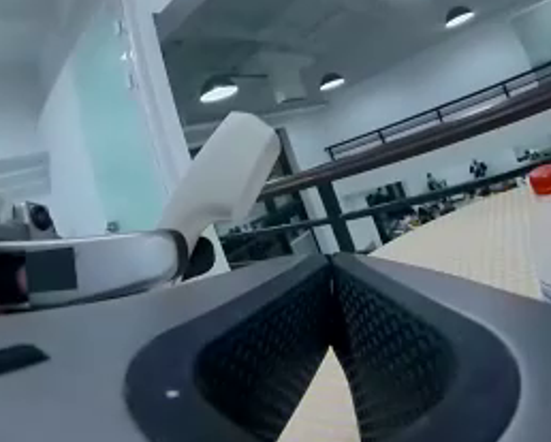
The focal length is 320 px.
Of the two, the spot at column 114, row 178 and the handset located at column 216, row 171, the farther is the spot at column 114, row 178.
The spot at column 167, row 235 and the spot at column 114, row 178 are 195 centimetres apart.
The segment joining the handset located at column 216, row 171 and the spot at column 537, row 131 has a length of 658 centimetres.
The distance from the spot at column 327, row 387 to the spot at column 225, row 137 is 42 centimetres.
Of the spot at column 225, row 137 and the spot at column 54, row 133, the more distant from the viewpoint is the spot at column 54, row 133.
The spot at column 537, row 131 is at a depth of 456 centimetres.
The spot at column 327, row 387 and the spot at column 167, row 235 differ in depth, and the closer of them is the spot at column 167, row 235.
